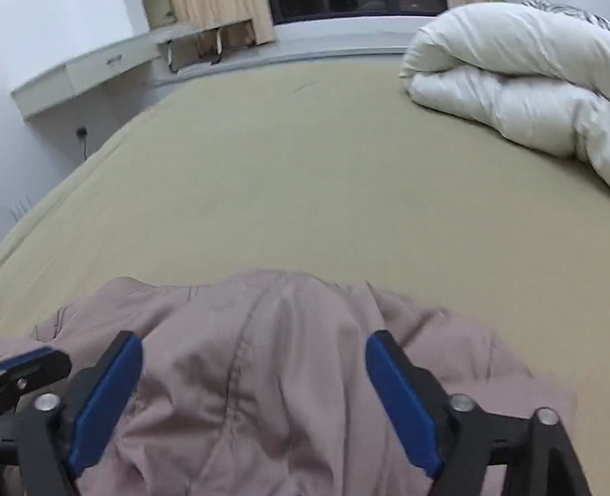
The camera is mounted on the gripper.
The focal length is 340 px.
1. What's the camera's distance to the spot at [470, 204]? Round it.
39 centimeters.
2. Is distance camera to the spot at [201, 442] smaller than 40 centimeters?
Yes.
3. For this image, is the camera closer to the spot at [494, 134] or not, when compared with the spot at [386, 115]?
Yes.
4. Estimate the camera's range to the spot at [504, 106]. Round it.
49 centimeters.
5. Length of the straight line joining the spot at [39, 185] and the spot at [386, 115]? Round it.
172 centimeters.
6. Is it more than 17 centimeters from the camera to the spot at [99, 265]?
Yes.
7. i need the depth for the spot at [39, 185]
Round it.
134 centimeters.
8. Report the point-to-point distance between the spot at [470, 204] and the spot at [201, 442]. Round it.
39 centimeters.
